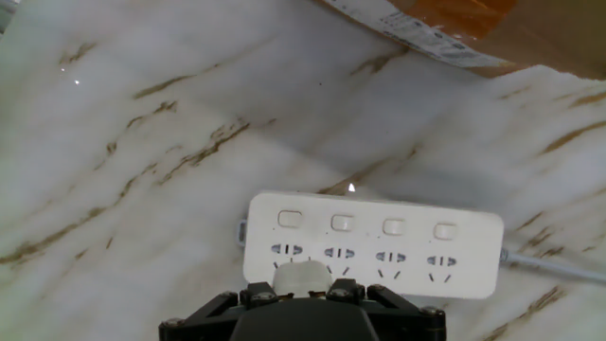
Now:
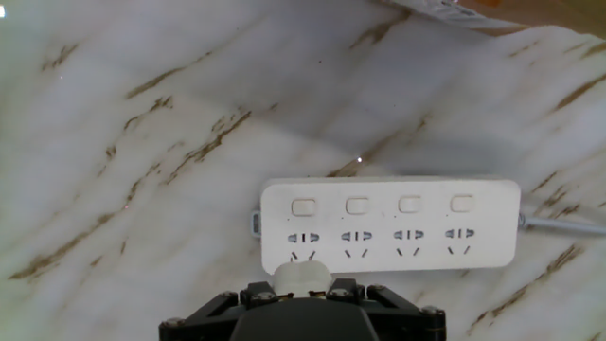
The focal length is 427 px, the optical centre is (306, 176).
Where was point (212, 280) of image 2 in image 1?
[193, 286]
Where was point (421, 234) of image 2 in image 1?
[403, 258]
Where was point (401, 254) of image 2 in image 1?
[381, 275]
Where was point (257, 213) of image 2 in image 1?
[244, 222]
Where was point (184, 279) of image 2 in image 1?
[165, 282]
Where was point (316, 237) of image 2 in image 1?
[299, 250]
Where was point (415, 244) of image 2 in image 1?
[396, 267]
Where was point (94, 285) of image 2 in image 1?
[76, 278]
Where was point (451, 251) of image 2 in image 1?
[431, 278]
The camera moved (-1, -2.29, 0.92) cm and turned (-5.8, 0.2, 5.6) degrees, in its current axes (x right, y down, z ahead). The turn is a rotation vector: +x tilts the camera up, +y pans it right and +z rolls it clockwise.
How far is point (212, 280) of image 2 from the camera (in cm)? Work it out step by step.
In image 1: (193, 286)
Lens distortion: small
Corrected for the turn = (193, 286) rotated by (5.8, -0.2, -5.6) degrees = (203, 251)
Disparity in y = 251 - 280 = -29 px
Pixels from centre = 251 - 176 = 75 px
Depth = (focal length × move down - pixels from centre × move ahead) / disparity = (427 × (-2.29) - 75 × 0.92) / (-29) = (-977.83 - 69) / (-29) = -1046.83 / (-29) = 36.1 cm
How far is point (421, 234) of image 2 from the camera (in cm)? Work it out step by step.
In image 1: (403, 258)
Lens distortion: small
Corrected for the turn = (403, 258) rotated by (5.8, -0.2, -5.6) degrees = (406, 204)
Disparity in y = 204 - 234 = -30 px
Pixels from centre = 204 - 176 = 28 px
Depth = (focal length × move down - pixels from centre × move ahead) / disparity = (427 × (-2.29) - 28 × 0.92) / (-30) = (-977.83 - 25.76) / (-30) = -1003.59 / (-30) = 33.5 cm
